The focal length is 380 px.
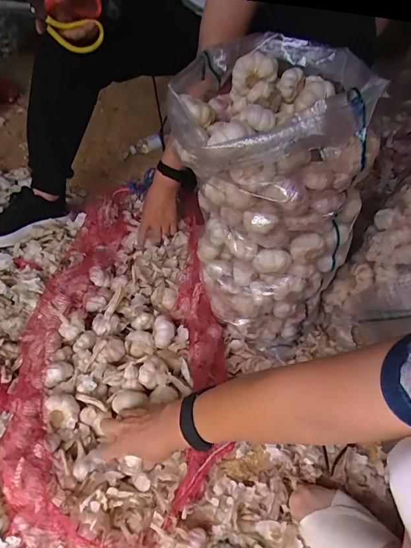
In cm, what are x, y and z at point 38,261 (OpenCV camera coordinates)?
(-42.4, -3.2, 97.1)

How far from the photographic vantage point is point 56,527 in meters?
0.54

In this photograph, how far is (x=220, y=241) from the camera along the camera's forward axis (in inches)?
25.79

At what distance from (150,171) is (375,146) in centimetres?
64.1

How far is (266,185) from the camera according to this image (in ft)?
1.76

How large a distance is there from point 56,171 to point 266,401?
87.4 cm

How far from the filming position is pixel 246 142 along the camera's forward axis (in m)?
0.48

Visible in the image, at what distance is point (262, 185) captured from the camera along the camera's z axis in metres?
0.54

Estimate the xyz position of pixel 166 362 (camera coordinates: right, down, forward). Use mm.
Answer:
(-74, 167, 723)

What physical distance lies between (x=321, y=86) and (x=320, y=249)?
25.1 cm

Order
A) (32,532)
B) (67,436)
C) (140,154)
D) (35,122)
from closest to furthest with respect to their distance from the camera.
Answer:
(32,532) < (67,436) < (35,122) < (140,154)

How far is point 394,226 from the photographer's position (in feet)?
2.43

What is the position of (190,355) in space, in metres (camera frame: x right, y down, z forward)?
(-0.030, 0.156, 0.733)

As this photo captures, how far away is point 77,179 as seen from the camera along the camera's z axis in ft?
4.23

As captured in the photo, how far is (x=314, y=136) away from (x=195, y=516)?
0.60 meters

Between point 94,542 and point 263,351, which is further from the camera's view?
point 263,351

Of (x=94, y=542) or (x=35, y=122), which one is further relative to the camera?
(x=35, y=122)

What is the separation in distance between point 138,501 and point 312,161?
0.56 meters

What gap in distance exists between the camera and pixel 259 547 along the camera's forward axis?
0.57 metres

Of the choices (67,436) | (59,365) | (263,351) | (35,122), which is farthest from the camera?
(35,122)

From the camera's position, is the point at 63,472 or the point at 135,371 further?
the point at 135,371

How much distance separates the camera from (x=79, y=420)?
63.7cm

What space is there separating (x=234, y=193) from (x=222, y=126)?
9.5cm
